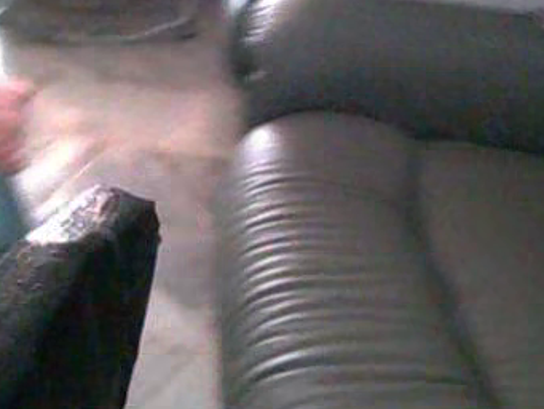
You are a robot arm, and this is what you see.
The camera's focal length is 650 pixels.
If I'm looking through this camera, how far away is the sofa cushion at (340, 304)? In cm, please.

58.3 cm.

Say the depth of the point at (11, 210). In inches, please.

48.7 in.

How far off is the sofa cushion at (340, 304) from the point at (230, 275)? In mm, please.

147 mm.

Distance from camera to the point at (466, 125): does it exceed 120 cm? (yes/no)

No.

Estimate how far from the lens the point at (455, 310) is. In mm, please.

625 mm.

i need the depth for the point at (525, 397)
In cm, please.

54.3 cm.

